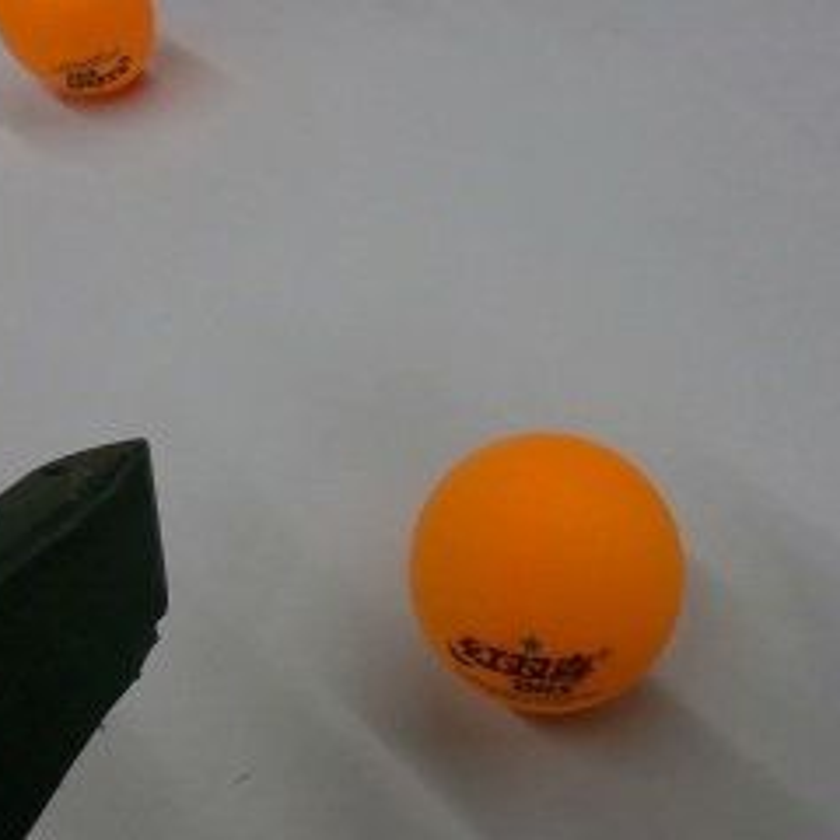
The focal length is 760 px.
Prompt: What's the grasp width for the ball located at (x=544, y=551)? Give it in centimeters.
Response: approximately 3.7 centimetres

